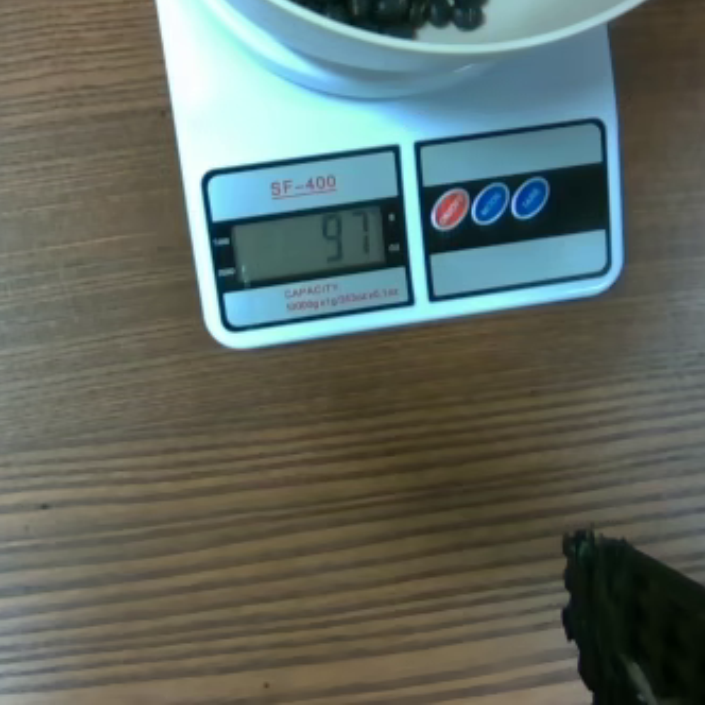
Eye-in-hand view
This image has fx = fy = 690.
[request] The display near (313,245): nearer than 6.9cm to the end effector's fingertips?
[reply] No
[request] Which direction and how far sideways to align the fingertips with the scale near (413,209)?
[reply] 5.3cm to the right
